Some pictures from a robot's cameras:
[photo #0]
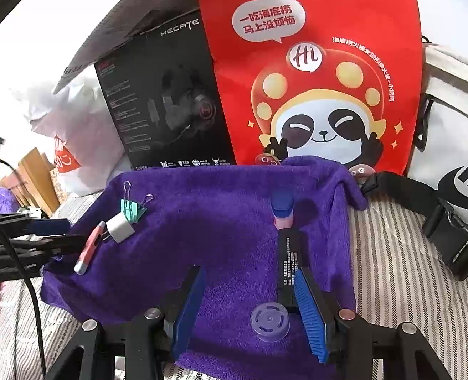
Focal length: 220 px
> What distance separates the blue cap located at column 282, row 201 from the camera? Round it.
~19 cm
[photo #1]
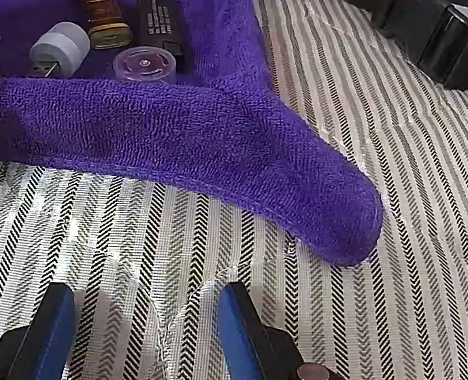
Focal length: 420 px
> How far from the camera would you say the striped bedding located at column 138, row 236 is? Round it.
~14 cm
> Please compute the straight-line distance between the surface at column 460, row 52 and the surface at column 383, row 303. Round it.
~17 cm
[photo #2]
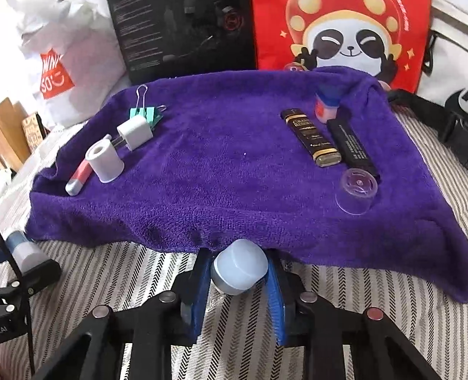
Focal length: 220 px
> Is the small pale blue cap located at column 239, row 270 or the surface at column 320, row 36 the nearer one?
The small pale blue cap located at column 239, row 270
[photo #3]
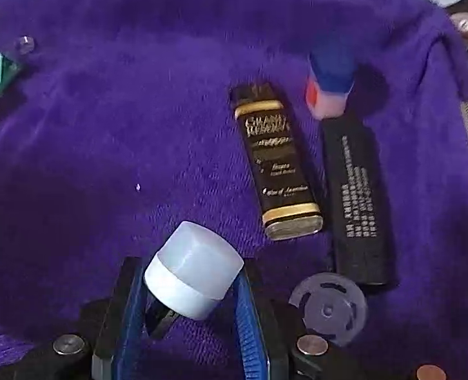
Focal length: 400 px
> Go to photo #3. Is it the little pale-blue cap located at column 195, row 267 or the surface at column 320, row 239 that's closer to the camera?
The little pale-blue cap located at column 195, row 267
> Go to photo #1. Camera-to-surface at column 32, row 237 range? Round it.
~13 cm
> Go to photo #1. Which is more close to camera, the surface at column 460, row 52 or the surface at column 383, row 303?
The surface at column 383, row 303
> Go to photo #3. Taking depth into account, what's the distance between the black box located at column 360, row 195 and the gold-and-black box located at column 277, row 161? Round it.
~4 cm
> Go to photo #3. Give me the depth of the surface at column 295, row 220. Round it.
~15 cm
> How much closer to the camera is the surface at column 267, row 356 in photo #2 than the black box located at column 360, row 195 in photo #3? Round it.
6 cm
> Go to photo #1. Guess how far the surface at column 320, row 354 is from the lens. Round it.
~12 cm
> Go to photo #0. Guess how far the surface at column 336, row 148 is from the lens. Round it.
~23 cm
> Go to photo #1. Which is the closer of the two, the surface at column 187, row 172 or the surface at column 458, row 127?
The surface at column 187, row 172
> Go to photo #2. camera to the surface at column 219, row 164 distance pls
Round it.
~18 cm
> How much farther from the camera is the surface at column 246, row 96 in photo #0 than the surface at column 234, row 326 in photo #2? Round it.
13 cm
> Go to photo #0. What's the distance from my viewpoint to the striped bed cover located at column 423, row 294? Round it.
~12 cm
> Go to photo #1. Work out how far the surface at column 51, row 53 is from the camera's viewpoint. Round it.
~16 cm
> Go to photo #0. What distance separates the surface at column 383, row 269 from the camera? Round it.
~15 cm
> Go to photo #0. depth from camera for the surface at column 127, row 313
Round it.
~17 cm
